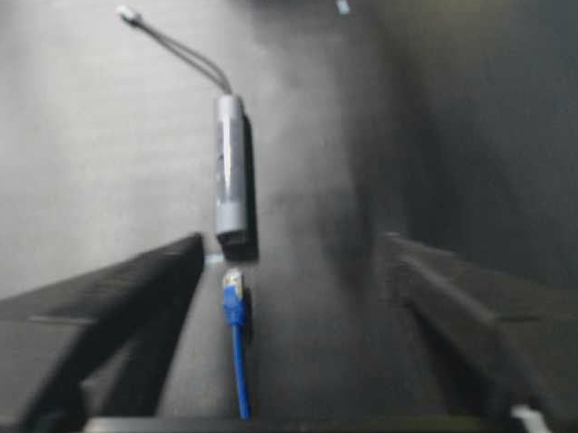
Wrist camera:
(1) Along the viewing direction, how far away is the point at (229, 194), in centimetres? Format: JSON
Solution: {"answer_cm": 39.6}
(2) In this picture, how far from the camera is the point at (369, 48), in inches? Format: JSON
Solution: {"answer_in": 19.5}
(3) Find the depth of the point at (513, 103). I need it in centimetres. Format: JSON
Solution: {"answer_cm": 45.0}
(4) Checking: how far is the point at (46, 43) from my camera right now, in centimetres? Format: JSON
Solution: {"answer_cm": 53.0}
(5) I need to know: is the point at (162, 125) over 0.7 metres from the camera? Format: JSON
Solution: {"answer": false}
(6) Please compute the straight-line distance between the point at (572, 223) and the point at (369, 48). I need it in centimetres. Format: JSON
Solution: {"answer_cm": 21.5}
